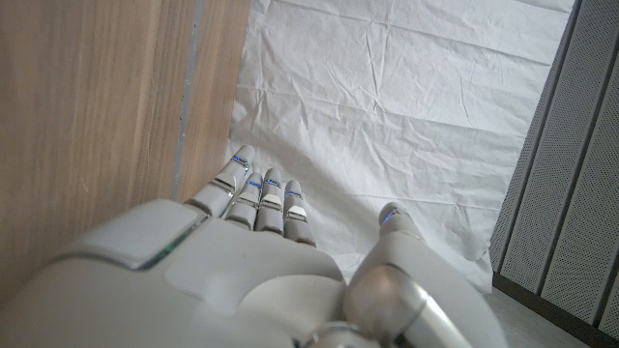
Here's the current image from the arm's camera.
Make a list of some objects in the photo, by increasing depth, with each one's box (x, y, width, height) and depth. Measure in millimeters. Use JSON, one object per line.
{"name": "brown wooden panel", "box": [176, 0, 75, 201], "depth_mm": 354}
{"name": "white wrinkled cloth", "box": [227, 0, 346, 292], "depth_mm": 569}
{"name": "gray perforated metal panel", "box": [489, 1, 91, 271], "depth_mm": 1302}

